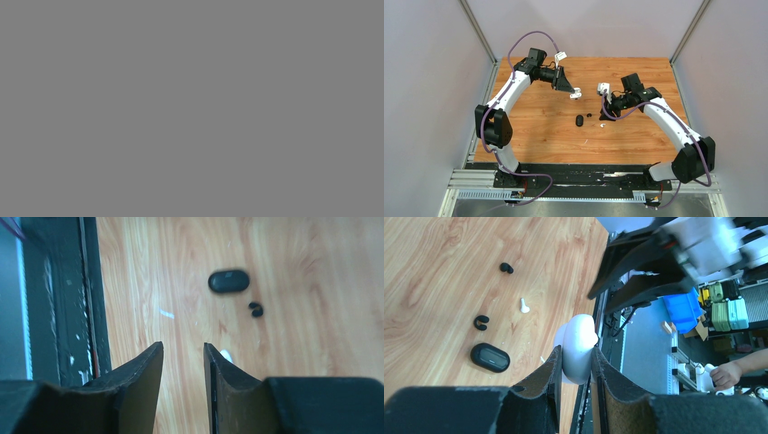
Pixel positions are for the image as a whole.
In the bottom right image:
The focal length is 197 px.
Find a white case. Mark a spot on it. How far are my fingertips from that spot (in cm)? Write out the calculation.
Where the fingertips would meet: pixel (577, 350), depth ≈ 14.9 cm
White case: pixel (579, 345), depth ≈ 13.2 cm
Forward = object depth − fingertip depth = 13.2 − 14.9 = -1.7 cm
Right of the fingertips ≈ 0.1 cm
Down from the fingertips ≈ -0.5 cm
Total distance = √(forward² + right² + down²) = √((-1.7)² + 0.1² + (-0.5)²) = 1.8 cm
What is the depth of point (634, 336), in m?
0.707
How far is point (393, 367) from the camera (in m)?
0.255
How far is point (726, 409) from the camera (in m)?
0.033
